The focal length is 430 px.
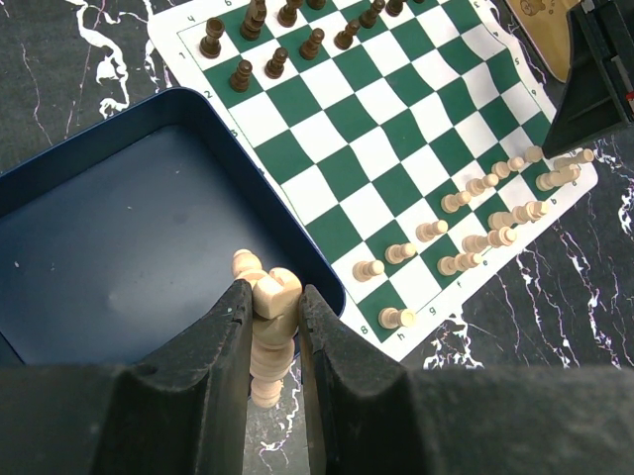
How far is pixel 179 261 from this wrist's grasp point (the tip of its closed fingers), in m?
0.170

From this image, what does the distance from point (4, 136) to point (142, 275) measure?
0.133 meters

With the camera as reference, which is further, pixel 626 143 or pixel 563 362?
pixel 626 143

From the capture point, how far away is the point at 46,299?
261 millimetres

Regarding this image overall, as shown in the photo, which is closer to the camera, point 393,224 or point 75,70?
point 75,70

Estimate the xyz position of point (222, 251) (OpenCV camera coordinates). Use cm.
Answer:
(-7.0, 1.1, 30.9)

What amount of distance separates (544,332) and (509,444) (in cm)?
42.7

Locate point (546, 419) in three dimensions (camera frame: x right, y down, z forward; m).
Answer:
(0.017, 0.013, 0.033)

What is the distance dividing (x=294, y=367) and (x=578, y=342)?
0.280m

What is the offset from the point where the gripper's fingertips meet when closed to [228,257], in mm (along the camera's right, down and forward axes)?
(-50, -4, 162)

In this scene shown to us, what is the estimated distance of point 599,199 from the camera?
468 millimetres

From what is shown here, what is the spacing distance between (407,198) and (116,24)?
273mm

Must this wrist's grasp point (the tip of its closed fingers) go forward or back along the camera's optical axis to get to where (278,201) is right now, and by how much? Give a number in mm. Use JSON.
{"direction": "forward", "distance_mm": 129}

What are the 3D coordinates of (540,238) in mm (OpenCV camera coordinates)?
(212, 2, 427)

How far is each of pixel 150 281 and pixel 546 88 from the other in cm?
44.5

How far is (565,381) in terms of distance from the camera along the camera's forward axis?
35 mm

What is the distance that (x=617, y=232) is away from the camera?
1.535 ft

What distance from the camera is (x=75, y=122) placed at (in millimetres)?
292

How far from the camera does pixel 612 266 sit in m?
0.454

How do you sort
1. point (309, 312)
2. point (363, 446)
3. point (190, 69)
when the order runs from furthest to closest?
point (190, 69) > point (309, 312) > point (363, 446)

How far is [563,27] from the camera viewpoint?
1.478ft

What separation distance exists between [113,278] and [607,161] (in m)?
0.506

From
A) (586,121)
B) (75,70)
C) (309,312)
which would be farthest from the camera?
(586,121)

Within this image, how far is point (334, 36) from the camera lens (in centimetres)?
38.7

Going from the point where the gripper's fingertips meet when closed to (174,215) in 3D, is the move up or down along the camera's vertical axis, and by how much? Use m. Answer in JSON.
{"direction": "up", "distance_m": 0.035}

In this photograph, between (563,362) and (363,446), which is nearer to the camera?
(363,446)

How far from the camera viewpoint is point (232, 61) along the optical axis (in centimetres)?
34.4
